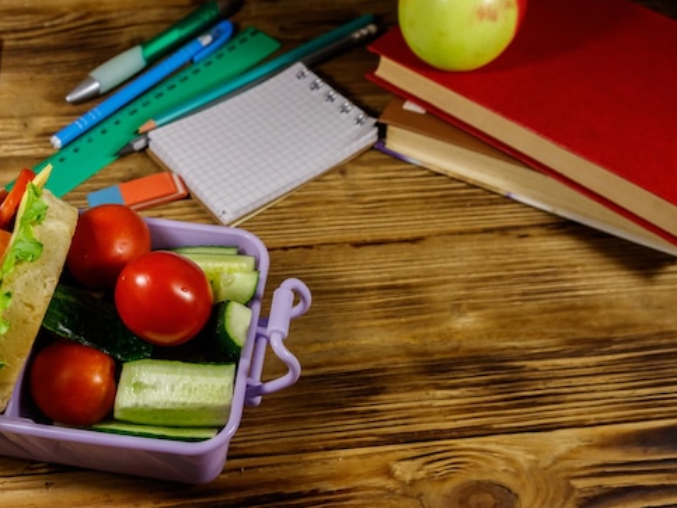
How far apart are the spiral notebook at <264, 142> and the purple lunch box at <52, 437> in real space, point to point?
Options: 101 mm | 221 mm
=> 221 mm
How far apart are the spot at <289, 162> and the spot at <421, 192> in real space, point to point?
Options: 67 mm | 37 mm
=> 67 mm
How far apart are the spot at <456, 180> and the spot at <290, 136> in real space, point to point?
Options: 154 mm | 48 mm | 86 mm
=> 86 mm
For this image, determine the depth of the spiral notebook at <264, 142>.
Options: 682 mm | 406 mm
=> 682 mm
